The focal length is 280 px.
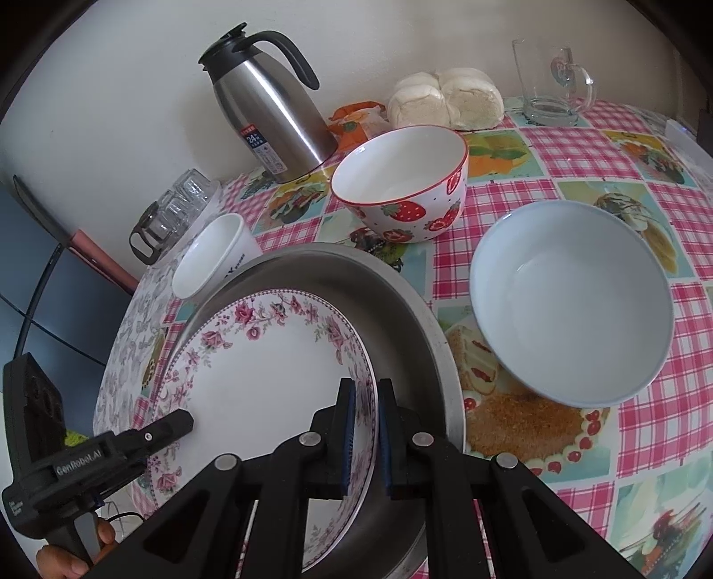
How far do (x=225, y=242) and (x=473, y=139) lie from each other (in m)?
0.327

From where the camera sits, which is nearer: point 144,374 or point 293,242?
point 293,242

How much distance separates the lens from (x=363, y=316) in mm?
139

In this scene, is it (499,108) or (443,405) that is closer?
(443,405)

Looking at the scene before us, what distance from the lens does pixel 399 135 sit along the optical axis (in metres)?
0.213

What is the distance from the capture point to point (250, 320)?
0.181m

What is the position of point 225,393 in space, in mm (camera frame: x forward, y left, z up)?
(174, 98, -57)

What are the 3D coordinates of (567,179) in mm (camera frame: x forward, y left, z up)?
(180, -194, 127)

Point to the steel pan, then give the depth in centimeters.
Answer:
(401, 312), 12.4 centimeters

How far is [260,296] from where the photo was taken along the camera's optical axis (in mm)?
172

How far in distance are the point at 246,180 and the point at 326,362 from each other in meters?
0.512

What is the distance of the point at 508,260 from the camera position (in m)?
0.134

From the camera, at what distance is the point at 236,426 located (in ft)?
0.522

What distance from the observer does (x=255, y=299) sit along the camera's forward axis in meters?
0.175

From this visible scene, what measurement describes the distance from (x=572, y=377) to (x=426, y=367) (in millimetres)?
80

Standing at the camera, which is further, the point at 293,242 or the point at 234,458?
the point at 293,242

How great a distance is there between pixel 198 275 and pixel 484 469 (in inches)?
13.46

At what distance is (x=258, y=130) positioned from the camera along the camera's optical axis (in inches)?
12.13
